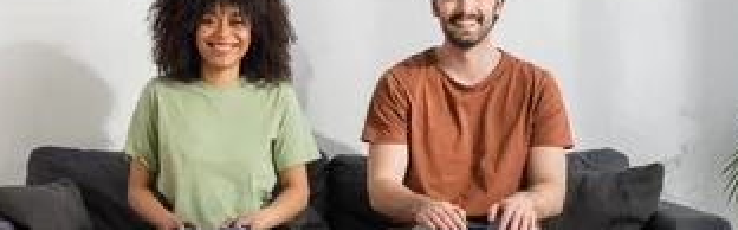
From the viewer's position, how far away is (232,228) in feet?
11.1

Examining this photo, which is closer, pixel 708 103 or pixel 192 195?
pixel 192 195

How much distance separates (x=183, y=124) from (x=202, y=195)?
18 cm

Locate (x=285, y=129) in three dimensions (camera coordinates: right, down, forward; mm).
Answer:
(-193, 33, 3747)

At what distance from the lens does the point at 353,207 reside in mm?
3898

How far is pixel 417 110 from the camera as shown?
3.61m

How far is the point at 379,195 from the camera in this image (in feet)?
11.5

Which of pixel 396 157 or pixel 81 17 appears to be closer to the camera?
pixel 396 157

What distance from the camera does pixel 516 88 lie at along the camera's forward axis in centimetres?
363

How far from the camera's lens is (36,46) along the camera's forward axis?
166 inches

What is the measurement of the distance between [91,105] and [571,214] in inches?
52.5

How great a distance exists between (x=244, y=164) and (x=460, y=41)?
0.56m

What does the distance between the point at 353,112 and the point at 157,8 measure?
0.68 meters

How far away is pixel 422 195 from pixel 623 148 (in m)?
1.00

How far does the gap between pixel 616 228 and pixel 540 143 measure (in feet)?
0.84

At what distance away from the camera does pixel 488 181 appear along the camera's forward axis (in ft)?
11.7

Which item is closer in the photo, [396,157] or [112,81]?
[396,157]

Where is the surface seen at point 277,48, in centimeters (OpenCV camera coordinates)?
(-21, -15, 379)

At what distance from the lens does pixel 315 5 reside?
424cm

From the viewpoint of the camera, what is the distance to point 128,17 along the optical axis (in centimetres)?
423

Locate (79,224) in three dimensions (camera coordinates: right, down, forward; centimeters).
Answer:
(-65, 24, 360)
